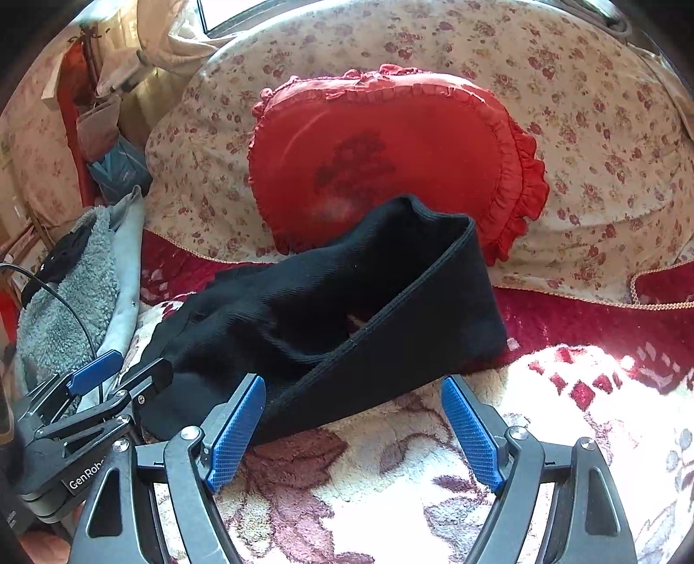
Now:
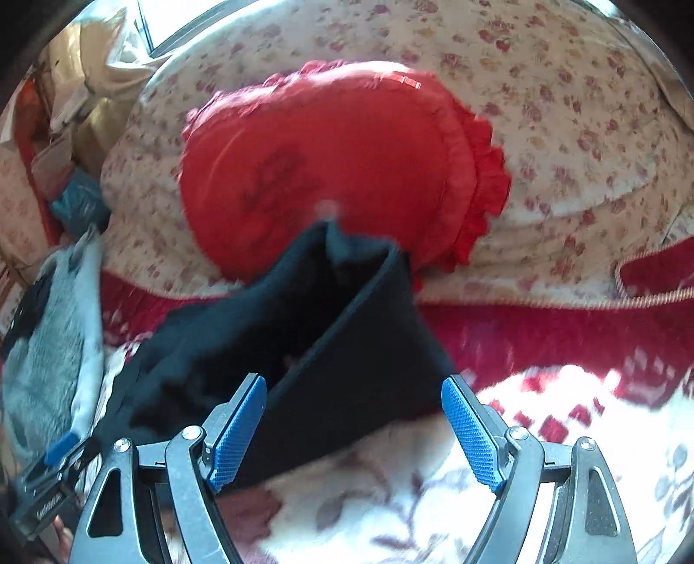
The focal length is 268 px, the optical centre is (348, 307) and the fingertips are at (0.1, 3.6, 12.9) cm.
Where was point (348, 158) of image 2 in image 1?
[420, 151]
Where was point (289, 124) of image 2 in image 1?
[370, 114]
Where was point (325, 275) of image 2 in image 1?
[401, 242]
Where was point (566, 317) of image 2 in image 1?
[588, 309]
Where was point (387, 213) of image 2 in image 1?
[447, 203]
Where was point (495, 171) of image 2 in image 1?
[537, 181]
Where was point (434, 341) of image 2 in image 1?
[496, 306]
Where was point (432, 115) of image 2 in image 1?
[491, 127]
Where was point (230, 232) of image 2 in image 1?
[299, 201]
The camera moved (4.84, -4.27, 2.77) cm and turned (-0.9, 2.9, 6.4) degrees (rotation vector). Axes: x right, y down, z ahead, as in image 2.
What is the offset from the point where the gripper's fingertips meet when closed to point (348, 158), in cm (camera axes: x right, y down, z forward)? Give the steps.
Match in image 1: (420, 151)
Lens distortion: too large to triangulate
Depth by eye ≈ 22.5 cm
Right of the camera ≈ 0.0 cm
Down from the camera ≈ -14.1 cm
Offset = (right, down, depth) - fingertips = (0.0, -14.1, 22.5) - (0.1, 3.6, 12.9) = (-0.1, -17.7, 9.6) cm
Between the fingers? no
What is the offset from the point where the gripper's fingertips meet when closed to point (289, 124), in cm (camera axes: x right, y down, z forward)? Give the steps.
Match in image 1: (370, 114)
Lens distortion: too large to triangulate
Depth by eye ≈ 21.7 cm
Right of the camera ≈ -5.9 cm
Down from the camera ≈ -18.2 cm
Offset = (right, down, depth) - fingertips = (-5.9, -18.2, 21.7) - (0.1, 3.6, 12.9) = (-6.0, -21.8, 8.8) cm
Between the fingers? no
